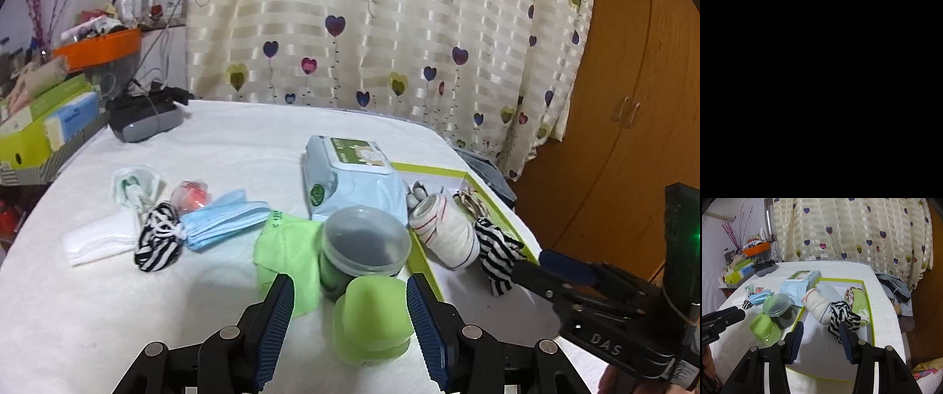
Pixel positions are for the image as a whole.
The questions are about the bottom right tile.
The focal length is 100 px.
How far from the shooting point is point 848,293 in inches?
9.41

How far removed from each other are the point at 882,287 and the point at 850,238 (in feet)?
1.369

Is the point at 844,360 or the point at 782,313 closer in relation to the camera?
the point at 844,360

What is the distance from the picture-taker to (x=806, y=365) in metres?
0.142

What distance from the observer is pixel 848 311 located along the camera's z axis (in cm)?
17.9

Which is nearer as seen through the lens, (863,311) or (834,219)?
(863,311)

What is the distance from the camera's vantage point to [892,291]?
0.503 meters

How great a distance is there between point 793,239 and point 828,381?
2.722 ft

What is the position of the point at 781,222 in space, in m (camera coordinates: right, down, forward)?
(-0.299, -0.545, 0.521)

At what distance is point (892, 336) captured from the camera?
0.165m

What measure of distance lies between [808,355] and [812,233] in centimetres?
75.0

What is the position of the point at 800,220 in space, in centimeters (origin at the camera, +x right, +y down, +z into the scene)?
(-15.7, -56.3, 55.0)

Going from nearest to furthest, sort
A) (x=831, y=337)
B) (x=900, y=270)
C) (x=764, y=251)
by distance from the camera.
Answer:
(x=831, y=337)
(x=900, y=270)
(x=764, y=251)

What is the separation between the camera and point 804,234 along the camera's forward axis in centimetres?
62.0

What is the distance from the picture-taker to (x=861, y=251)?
658 mm

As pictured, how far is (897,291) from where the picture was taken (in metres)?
0.464

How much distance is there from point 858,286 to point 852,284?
0.081 ft
